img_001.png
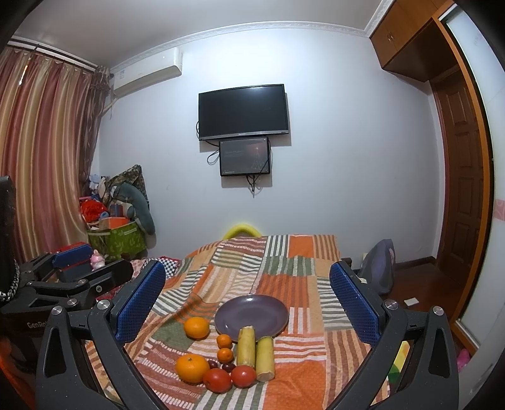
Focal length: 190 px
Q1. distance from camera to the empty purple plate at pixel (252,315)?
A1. 0.47 meters from the camera.

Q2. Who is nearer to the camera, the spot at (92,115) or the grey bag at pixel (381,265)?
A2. The grey bag at pixel (381,265), by the look of it.

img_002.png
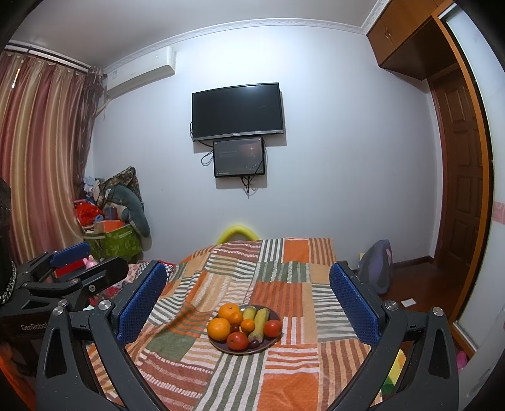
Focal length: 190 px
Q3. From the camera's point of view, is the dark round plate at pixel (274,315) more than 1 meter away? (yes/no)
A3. no

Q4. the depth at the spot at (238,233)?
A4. Estimated at 1.60 meters.

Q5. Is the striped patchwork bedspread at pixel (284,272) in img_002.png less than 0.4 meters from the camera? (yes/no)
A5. no

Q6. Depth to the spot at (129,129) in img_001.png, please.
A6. Approximately 1.64 meters.

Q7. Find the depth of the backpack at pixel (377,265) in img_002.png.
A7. The backpack at pixel (377,265) in img_002.png sits about 1.24 meters away.

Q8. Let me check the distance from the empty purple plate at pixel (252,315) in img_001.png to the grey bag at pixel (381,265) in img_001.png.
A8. Around 1.29 meters, point to point.

